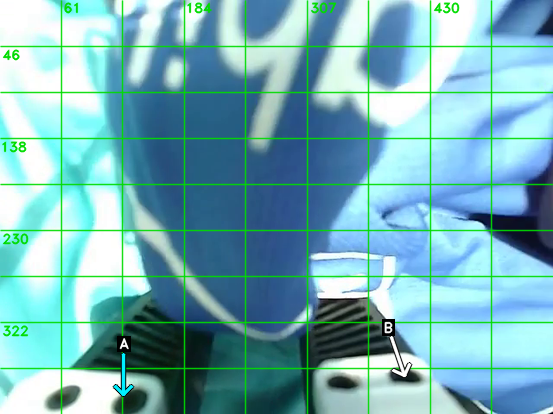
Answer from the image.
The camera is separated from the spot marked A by 0.071 m.
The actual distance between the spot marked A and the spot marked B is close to 0.054 m.
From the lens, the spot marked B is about 0.078 m away.
